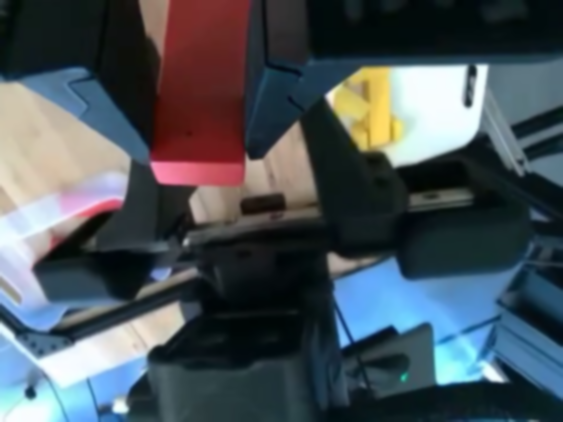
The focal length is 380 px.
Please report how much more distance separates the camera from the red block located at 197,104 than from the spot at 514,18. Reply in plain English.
Something like 5.9 cm.
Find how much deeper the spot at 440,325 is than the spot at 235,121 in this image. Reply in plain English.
About 259.7 cm.
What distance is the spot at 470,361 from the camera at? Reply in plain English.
Somewhere near 321.8 cm.
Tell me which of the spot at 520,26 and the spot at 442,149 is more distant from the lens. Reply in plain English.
The spot at 442,149 is further away.
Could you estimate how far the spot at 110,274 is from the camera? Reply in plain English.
15.0 cm or so.
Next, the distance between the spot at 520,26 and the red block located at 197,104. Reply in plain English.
Roughly 7.5 cm.
